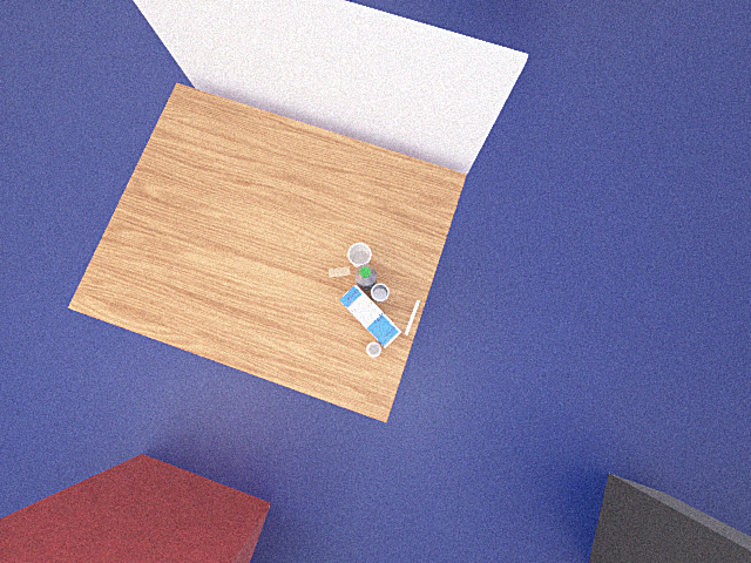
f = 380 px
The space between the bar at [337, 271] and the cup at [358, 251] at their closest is 0.013 m.
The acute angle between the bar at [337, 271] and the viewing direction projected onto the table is 84 degrees.
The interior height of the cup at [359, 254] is 0.063 m.
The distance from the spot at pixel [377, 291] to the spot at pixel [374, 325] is 0.176 m.
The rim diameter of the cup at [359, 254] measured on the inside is 0.065 m.
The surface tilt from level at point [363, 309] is 0 degrees.
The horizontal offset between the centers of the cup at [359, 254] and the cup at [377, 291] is 0.132 m.
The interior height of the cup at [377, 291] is 0.060 m.
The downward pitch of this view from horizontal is 80 degrees.
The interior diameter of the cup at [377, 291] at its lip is 0.046 m.
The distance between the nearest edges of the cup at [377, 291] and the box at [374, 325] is 0.014 m.
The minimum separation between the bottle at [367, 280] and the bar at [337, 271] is 0.023 m.
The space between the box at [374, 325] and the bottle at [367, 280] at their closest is 0.012 m.
